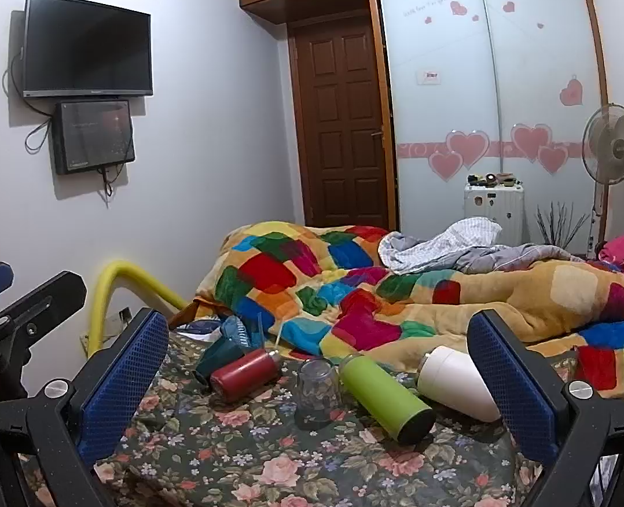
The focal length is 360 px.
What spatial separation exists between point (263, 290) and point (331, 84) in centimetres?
246.5

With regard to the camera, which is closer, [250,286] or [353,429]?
[353,429]

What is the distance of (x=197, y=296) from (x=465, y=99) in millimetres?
1975

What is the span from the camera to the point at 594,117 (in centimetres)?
131.3

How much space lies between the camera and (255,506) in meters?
0.375

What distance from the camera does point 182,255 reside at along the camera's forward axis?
197.7 cm

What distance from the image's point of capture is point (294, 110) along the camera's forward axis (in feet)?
10.147

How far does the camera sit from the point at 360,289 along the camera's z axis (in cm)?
102.4

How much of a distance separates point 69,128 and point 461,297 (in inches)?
60.32

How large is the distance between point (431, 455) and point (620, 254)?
1272mm

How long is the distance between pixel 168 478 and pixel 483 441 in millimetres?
446

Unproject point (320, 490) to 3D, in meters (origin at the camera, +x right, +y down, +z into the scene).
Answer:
(0.011, 0.312, 0.394)

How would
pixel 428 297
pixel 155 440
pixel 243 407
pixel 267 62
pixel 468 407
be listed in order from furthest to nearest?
pixel 267 62, pixel 428 297, pixel 243 407, pixel 155 440, pixel 468 407

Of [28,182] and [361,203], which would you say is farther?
[361,203]

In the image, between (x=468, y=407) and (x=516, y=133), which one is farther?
(x=516, y=133)

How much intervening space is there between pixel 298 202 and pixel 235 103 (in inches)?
48.89

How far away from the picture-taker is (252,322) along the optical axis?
37.78 inches

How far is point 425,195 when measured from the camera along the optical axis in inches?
91.79

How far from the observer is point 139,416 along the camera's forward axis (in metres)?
0.595

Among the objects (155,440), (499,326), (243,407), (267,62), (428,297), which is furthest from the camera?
(267,62)

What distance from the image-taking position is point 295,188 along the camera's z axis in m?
3.359

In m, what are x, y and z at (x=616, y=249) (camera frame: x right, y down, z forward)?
(1.266, 0.027, 1.091)

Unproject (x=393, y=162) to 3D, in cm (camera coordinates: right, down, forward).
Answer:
(55.3, -60.3, 231.5)
